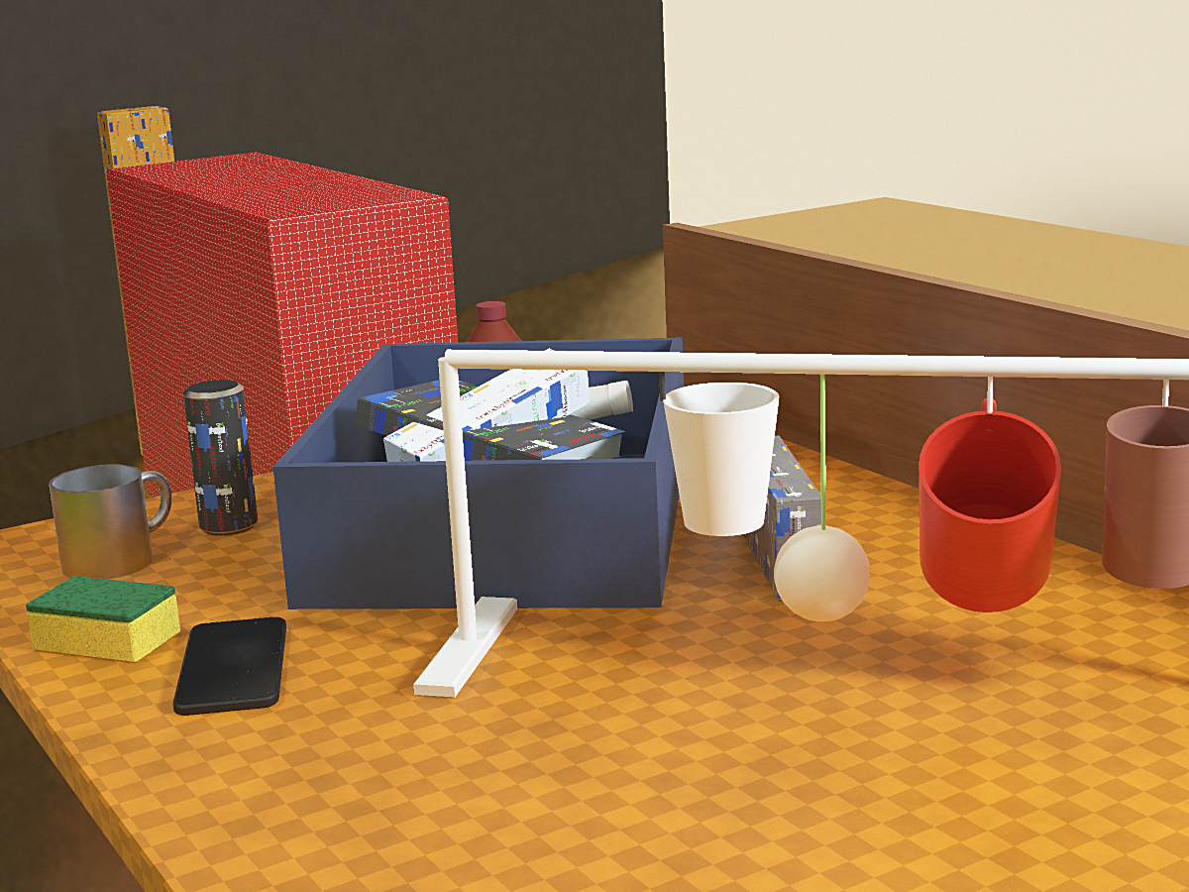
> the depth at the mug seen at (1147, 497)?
106.4 cm
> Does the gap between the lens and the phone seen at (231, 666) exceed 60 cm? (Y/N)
Y
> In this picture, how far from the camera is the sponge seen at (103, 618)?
128.2 cm
